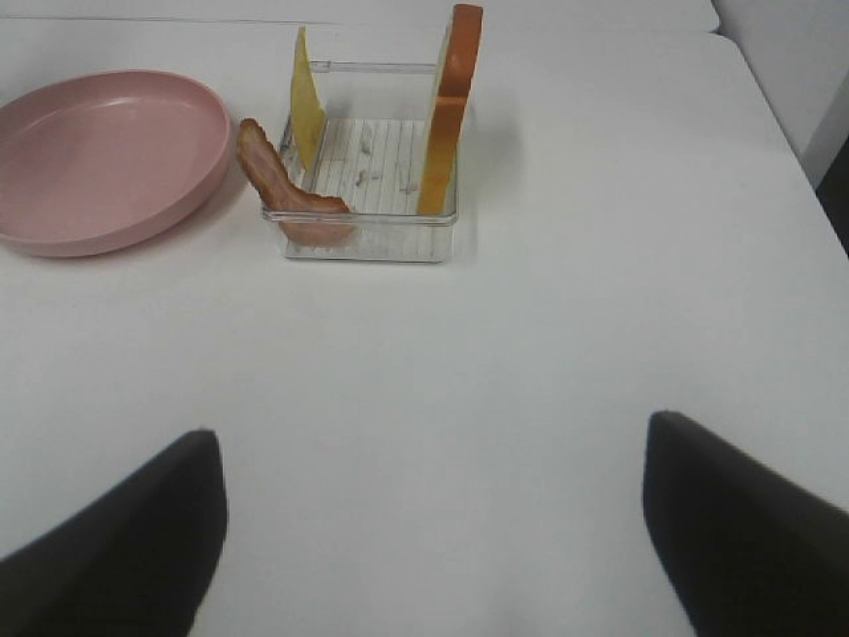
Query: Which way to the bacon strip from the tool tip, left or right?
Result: left
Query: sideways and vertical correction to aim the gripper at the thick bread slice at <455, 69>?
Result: right by 2.7 cm and up by 5.5 cm
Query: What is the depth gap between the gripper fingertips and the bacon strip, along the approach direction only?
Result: about 33.8 cm
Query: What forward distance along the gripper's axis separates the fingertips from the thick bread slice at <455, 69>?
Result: about 34.4 cm
